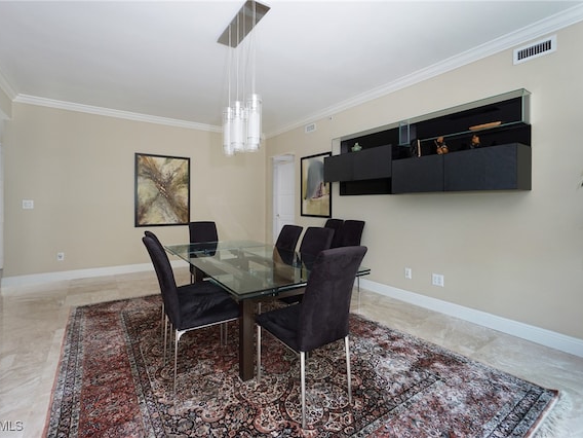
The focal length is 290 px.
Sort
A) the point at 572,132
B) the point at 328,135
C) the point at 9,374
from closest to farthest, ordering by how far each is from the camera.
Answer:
the point at 9,374 → the point at 572,132 → the point at 328,135

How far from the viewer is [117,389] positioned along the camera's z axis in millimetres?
1819

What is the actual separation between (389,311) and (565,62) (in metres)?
2.71

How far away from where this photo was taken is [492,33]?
8.85 ft

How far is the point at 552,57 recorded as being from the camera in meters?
2.54

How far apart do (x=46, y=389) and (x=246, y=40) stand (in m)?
3.13

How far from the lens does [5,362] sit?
2096 millimetres

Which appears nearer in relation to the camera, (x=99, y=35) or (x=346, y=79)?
(x=99, y=35)

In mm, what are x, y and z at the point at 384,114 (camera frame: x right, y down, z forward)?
(1198, -1352, 3852)

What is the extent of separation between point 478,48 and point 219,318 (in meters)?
3.40

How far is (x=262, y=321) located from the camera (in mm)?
1914

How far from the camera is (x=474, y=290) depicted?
3.04 metres

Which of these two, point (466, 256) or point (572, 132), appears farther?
point (466, 256)

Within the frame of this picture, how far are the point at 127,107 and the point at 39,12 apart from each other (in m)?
2.31

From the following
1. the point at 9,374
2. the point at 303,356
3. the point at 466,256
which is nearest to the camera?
the point at 303,356

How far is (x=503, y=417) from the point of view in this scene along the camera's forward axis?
5.52 feet

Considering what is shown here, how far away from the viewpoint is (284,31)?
260cm

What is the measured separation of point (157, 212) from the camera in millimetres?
5138

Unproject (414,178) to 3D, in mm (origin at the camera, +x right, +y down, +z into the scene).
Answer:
(1323, -439, 3229)

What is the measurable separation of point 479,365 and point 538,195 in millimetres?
1542

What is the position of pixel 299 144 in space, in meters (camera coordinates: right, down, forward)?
(0.13, -1.35, 5.33)

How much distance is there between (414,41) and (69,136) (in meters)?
4.89

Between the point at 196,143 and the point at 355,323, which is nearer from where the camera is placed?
the point at 355,323
